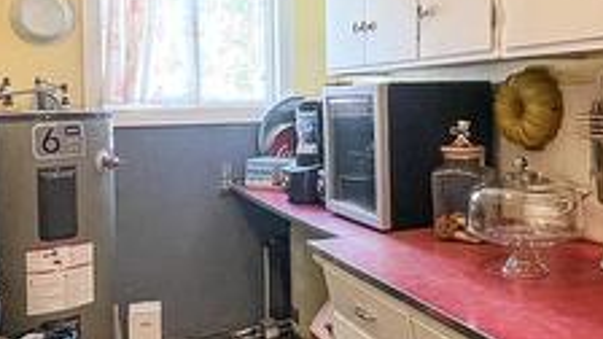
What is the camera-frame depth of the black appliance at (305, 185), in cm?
242.2
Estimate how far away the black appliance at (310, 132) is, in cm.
251.4
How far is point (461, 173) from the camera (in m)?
1.82
